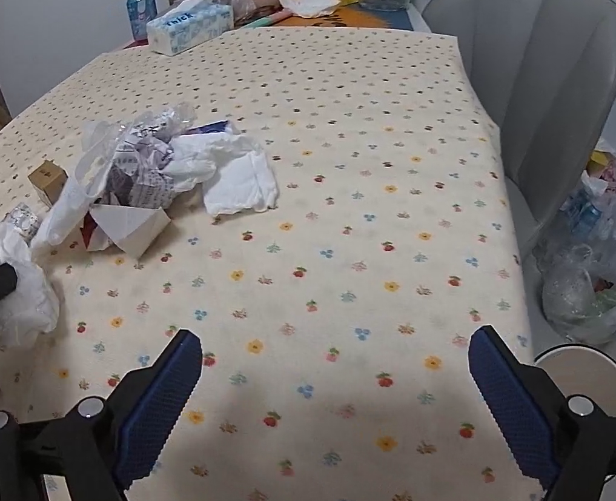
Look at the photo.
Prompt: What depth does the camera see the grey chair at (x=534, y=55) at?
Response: Approximately 59.2 cm.

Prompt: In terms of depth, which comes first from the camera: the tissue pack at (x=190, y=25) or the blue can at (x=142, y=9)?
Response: The tissue pack, I think.

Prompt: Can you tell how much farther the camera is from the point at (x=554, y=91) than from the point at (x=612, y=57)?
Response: Around 15.4 cm, I think.

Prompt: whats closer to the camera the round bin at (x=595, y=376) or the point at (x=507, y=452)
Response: That would be the point at (x=507, y=452).

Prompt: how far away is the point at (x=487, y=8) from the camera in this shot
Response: I'd estimate 62.7 cm.

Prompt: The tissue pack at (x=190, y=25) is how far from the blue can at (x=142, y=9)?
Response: Somewhere around 22.9 cm.

